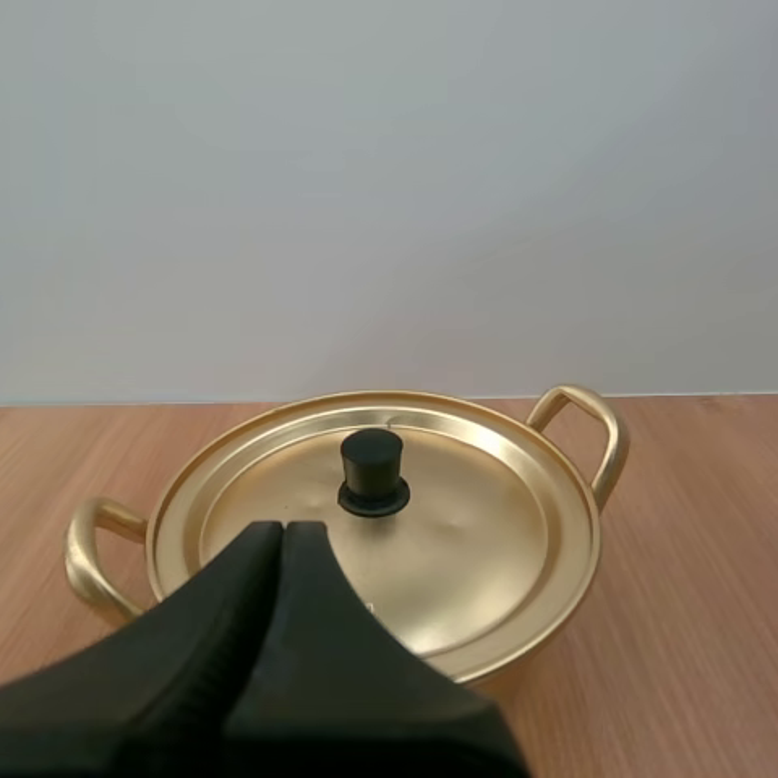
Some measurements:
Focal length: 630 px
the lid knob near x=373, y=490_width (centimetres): 1.9
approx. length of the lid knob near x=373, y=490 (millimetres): 32
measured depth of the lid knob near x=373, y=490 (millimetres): 224
